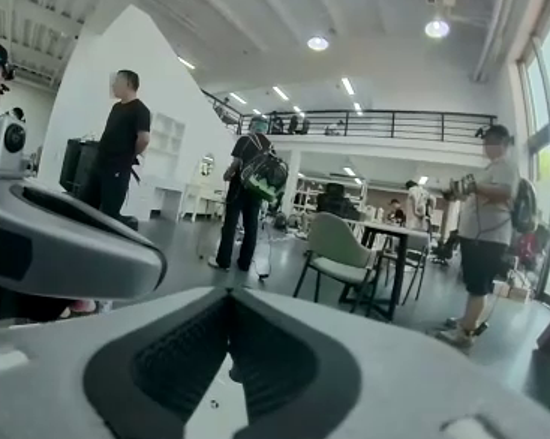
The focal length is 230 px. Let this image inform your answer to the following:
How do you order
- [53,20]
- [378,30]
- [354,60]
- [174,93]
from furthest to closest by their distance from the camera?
1. [354,60]
2. [378,30]
3. [174,93]
4. [53,20]

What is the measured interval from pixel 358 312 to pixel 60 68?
5.729 meters

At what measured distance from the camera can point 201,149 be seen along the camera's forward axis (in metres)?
4.469

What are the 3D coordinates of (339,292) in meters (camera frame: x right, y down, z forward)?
(0.660, 0.751, 2.324)

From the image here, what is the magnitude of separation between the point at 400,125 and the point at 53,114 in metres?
6.838

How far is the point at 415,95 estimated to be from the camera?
4842mm

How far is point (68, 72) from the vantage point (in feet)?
5.050

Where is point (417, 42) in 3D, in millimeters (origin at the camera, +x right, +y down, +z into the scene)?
(3942, -4291, 4410)

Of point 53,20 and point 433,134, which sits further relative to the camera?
point 433,134

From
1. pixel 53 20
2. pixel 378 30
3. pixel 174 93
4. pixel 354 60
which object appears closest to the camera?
pixel 53 20

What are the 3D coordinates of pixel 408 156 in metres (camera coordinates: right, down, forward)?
(3.220, -1.373, 5.001)

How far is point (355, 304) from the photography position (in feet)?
4.627

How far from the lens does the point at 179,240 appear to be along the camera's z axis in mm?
2870

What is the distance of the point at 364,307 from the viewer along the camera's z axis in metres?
2.065

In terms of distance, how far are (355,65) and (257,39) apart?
3.040 metres

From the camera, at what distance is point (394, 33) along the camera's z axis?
4.482m

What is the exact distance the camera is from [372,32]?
463.5 cm

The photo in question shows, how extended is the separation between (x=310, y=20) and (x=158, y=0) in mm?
4120

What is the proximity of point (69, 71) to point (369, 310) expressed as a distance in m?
3.764

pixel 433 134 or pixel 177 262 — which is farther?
pixel 433 134

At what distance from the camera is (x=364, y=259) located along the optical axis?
1.340m

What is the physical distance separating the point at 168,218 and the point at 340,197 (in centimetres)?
307.4

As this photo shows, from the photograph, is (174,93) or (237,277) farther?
(174,93)
